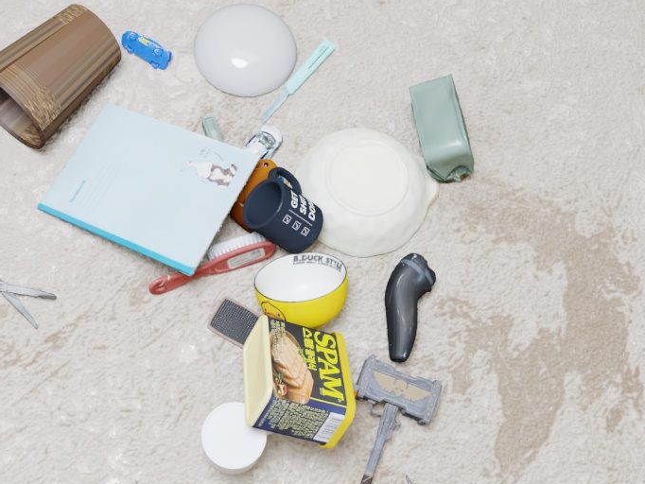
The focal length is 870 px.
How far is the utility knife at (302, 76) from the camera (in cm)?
123.9
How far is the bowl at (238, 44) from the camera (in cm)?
123.4
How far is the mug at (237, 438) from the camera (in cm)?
102.3
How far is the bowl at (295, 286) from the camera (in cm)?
108.8
